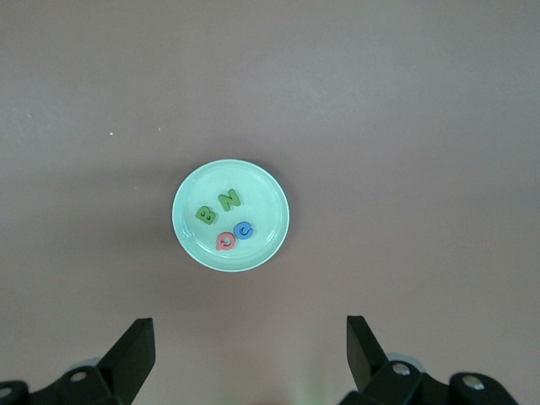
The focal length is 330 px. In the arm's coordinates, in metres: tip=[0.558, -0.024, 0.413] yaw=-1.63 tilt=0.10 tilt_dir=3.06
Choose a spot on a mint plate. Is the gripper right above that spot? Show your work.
Mint plate: pixel (253, 190)
Spot straight below the gripper: (263, 186)
Gap right in the image ~ -0.018 m
Gap up in the image ~ -0.006 m
Image right, in the arm's axes = (cos(yaw), sin(yaw)) = (cos(-1.63), sin(-1.63)) = (-0.059, -0.998)
Image up, in the arm's axes = (-sin(yaw), cos(yaw)) = (0.998, -0.059)
Move = gap right * image right + gap up * image up = -0.018 * (-0.059, -0.998) + (-0.006) * (0.998, -0.059) = (-0.005, 0.018) m
Target = tip + move = (0.558, -0.024) + (-0.005, 0.018) = (0.553, -0.006) m
Length of the move = sqrt((-0.005)**2 + 0.018**2) = 0.019 m
Lined up (within 0.02 m)? 0.019 < 0.02, so yes
